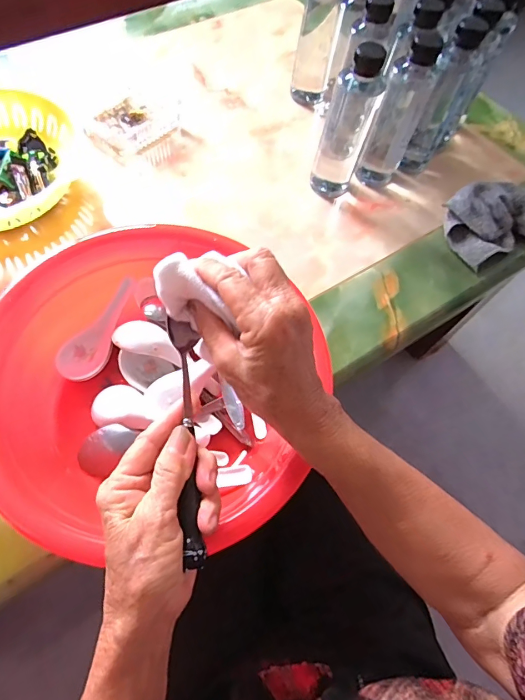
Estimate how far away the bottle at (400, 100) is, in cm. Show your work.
Edge pixels: (432, 30), (370, 187)
Real size ~ 21.0 cm
Apparent size = sqrt((432 - 370)**2 + (187 - 30)**2) = 169 px
Focal length ~ 430 px
Distance from the camera = focal length * real size / apparent size = 430 * 21.0 / 169 = 53.4 cm
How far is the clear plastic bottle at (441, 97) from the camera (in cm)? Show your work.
Edge pixels: (477, 17), (407, 174)
Real size ~ 21.9 cm
Apparent size = sqrt((477 - 407)**2 + (174 - 17)**2) = 172 px
Distance from the camera = focal length * real size / apparent size = 430 * 21.9 / 172 = 54.8 cm
